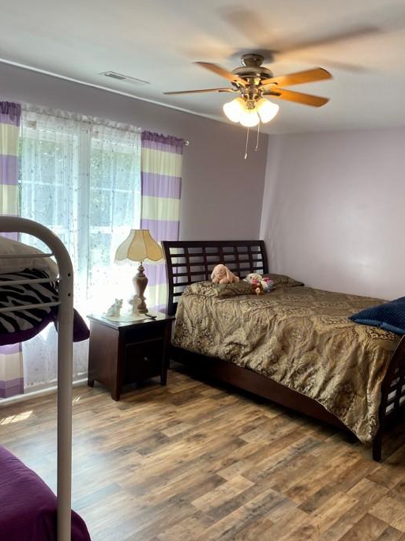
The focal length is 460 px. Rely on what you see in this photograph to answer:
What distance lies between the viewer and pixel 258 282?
14.3ft

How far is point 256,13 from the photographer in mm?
2009

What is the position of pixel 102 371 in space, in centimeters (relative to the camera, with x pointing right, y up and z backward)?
(-80, -81, -364)

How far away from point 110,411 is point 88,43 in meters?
2.42

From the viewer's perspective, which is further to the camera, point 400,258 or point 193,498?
point 400,258

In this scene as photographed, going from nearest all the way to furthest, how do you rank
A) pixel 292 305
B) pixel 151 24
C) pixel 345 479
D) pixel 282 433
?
pixel 151 24
pixel 345 479
pixel 282 433
pixel 292 305

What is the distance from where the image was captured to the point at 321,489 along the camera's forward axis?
2.55m

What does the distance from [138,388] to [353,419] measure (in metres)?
1.72

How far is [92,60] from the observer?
2.89m

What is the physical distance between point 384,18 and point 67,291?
5.80 ft

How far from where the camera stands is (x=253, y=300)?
154 inches

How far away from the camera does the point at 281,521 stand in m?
2.26

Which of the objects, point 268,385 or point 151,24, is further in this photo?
point 268,385

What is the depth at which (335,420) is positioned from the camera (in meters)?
3.08

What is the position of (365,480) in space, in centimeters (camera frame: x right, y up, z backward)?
(96, -124, -266)

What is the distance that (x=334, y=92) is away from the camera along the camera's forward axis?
10.5ft

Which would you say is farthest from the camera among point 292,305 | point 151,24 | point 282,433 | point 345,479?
point 292,305

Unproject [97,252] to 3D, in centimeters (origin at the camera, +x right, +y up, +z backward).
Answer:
(-86, 15, -377)

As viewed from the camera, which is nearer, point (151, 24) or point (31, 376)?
point (151, 24)

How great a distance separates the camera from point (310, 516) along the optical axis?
91.1 inches

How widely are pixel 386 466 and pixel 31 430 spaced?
229cm

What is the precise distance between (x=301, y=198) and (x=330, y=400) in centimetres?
260

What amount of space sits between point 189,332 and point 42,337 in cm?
125
